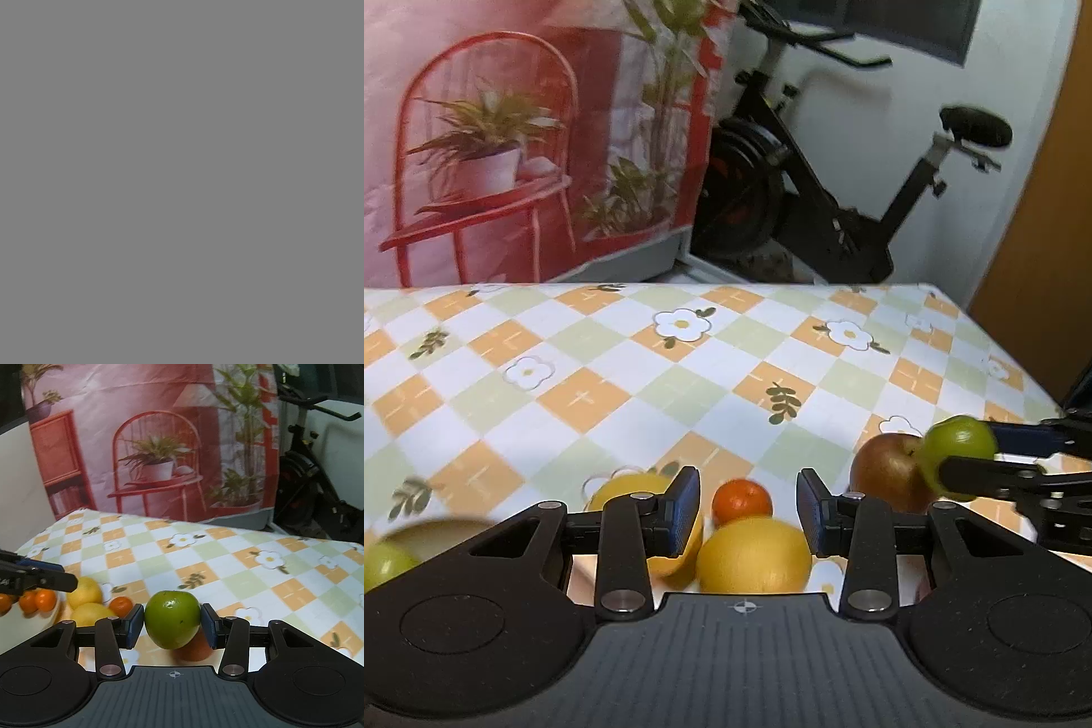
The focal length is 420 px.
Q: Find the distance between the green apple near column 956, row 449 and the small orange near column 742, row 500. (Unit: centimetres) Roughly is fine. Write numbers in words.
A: thirteen centimetres
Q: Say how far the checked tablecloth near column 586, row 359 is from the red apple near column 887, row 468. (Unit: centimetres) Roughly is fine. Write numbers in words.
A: twenty-six centimetres
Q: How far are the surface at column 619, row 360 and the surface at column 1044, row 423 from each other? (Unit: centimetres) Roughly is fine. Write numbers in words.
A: thirty-three centimetres
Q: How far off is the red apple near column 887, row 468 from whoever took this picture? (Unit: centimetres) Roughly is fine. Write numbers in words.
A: twenty-four centimetres
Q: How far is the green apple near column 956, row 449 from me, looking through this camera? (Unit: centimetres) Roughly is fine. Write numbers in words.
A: nineteen centimetres
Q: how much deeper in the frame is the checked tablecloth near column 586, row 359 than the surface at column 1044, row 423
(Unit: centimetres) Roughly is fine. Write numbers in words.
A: seventeen centimetres
